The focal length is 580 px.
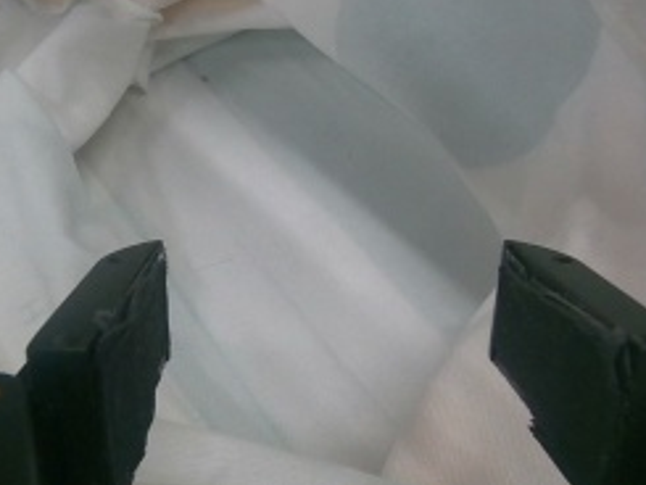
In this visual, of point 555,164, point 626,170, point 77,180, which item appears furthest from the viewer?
point 77,180

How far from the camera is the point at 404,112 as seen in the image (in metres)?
0.21

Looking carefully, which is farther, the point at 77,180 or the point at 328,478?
the point at 77,180

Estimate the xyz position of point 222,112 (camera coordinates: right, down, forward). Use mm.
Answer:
(-48, -62, 269)

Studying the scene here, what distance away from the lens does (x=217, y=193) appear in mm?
246

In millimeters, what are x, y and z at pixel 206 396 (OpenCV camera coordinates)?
(-42, 55, 203)

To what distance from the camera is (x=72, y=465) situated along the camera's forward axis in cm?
6.5

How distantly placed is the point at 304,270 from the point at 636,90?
0.13m

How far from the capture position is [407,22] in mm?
209

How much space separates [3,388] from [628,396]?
2.83 inches

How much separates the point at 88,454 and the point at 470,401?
113 millimetres

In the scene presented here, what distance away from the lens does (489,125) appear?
0.20 metres

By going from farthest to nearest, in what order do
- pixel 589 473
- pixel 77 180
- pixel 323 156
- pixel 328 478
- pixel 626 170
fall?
1. pixel 323 156
2. pixel 77 180
3. pixel 626 170
4. pixel 328 478
5. pixel 589 473

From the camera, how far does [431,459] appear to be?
0.488ft

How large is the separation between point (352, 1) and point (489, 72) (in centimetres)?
6.1

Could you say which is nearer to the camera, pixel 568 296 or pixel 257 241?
pixel 568 296

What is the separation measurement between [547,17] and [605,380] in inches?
5.42

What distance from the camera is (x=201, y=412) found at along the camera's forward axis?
0.20 meters

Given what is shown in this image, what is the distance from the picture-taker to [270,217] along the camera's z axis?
9.42 inches

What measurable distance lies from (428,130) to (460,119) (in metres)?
0.01

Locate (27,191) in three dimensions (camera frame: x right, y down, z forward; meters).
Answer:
(-0.108, -0.019, 0.202)

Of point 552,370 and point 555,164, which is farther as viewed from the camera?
point 555,164

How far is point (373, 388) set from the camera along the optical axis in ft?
0.66
